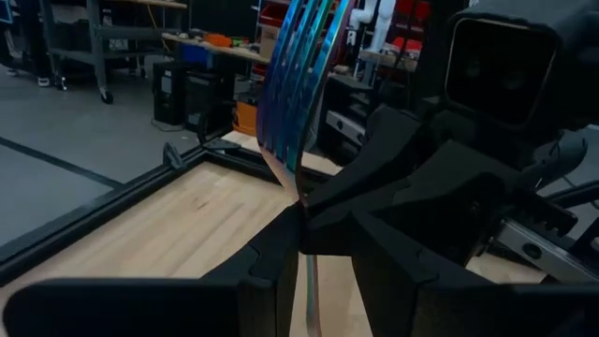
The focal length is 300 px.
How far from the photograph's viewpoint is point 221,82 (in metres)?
2.79

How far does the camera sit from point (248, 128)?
8.391 feet

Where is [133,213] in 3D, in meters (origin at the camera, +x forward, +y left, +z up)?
(0.439, 0.245, -0.062)

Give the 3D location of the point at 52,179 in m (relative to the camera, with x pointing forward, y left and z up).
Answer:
(1.813, 1.504, -0.048)

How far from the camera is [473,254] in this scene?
129 millimetres

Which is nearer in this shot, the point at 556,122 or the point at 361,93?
the point at 556,122

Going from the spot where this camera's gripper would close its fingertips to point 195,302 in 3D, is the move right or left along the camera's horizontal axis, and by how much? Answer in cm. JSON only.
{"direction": "left", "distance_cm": 2.2}

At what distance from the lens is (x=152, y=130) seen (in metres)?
2.65

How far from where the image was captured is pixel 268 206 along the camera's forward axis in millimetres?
518

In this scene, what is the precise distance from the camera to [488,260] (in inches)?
19.50

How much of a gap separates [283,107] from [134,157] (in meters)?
2.42

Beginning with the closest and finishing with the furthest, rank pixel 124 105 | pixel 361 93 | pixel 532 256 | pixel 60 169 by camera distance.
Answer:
pixel 532 256 → pixel 361 93 → pixel 60 169 → pixel 124 105

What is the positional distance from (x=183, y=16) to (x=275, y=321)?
4.40 metres

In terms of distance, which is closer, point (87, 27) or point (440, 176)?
point (440, 176)

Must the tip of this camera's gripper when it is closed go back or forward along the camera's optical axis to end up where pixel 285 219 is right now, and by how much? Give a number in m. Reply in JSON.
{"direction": "back", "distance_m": 0.018}

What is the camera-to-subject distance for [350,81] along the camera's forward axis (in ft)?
0.64

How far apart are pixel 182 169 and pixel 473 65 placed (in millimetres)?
505

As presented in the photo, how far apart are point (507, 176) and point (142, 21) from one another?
4.24 metres

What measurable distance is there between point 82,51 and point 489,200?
13.292 feet

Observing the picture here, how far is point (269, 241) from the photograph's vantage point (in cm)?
7.7

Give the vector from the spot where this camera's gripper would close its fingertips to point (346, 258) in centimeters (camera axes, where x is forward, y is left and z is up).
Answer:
(32.9, -5.5, -10.8)

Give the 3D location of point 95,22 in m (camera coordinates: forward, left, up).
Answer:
(2.814, 1.930, 1.394)

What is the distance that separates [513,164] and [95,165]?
2.40 m

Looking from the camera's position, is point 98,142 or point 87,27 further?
point 87,27

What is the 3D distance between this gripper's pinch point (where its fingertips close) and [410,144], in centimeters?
6.0

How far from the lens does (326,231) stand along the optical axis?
11.1 cm

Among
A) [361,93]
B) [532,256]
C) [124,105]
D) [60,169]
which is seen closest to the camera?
[532,256]
